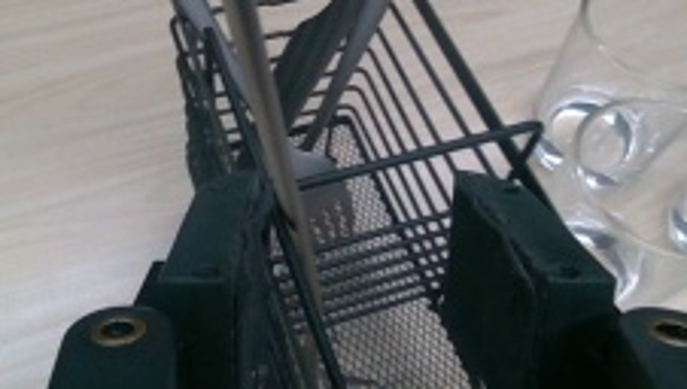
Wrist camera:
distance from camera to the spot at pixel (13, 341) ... 27 cm
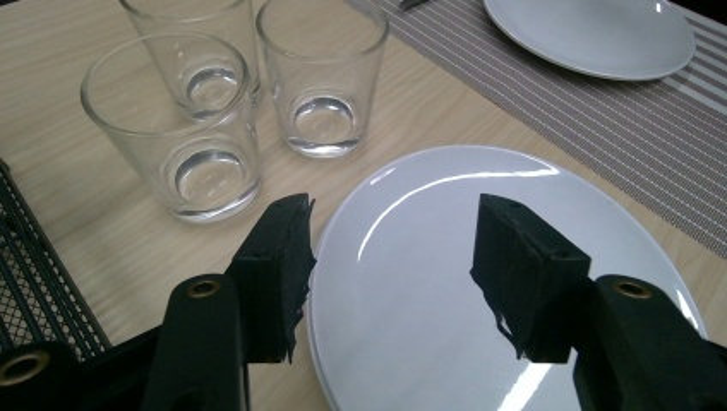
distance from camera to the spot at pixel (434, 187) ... 24 cm
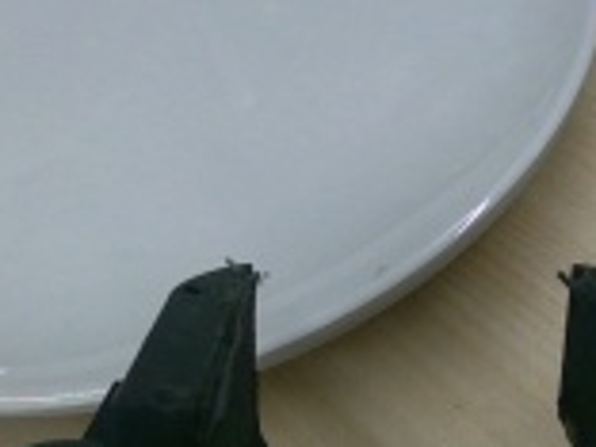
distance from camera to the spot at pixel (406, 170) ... 16 cm
